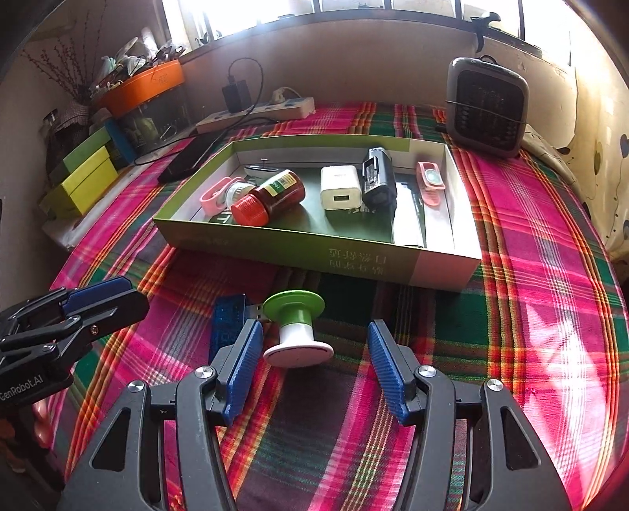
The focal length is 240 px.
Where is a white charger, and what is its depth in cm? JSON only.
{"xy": [340, 189], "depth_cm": 18.2}
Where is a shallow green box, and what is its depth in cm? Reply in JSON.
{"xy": [354, 260], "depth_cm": 14.0}
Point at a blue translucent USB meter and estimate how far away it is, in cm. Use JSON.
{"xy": [228, 320], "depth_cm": 13.2}
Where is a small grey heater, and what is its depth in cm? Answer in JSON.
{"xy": [488, 106], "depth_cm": 19.7}
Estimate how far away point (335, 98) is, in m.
0.43
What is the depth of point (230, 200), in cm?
19.2
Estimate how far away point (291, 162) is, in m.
0.26
